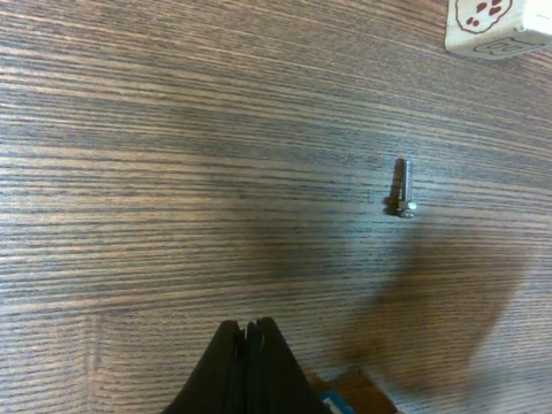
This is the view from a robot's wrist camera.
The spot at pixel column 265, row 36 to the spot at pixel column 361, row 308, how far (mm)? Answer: 108 millimetres
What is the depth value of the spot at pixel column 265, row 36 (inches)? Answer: 4.7 inches
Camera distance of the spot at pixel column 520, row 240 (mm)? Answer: 190 millimetres
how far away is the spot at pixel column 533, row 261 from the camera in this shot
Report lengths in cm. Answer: 19.7 centimetres
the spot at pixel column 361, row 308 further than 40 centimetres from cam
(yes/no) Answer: no
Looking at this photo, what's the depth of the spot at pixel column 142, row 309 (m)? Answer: 0.115 metres
